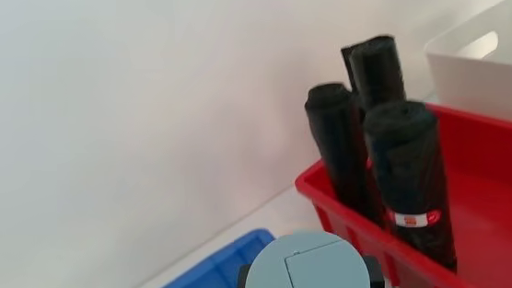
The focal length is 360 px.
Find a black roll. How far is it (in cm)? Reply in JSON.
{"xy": [400, 129], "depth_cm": 20.0}
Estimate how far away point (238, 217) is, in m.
0.438
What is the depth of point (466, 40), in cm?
44.1
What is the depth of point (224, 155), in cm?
40.6
